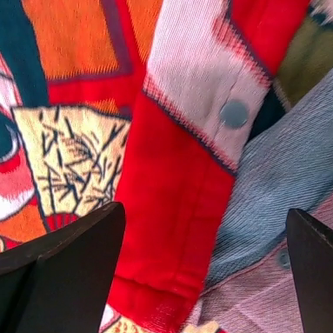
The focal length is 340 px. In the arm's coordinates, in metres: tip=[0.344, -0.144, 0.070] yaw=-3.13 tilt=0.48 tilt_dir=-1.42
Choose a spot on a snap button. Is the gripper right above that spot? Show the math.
Snap button: at (234, 114)
Spot straight below the gripper: (211, 179)
Gap right in the picture ≈ 0.011 m
Gap up in the picture ≈ 0.034 m
Picture right, in the arm's axes = (cos(yaw), sin(yaw)) = (cos(-3.13), sin(-3.13)) = (-1.000, -0.012)
Picture up, in the arm's axes = (-sin(yaw), cos(yaw)) = (0.012, -1.000)
Move = gap right * picture right + gap up * picture up = 0.011 * (-1.000, -0.012) + 0.034 * (0.012, -1.000) = (-0.011, -0.034) m
Goal = tip + move = (0.344, -0.144) + (-0.011, -0.034) = (0.333, -0.178) m
Distance to move = sqrt((-0.011)^2 + (-0.034)^2) = 0.036 m
Lined up (within 0.02 m)? 0.036 >= 0.02, so no
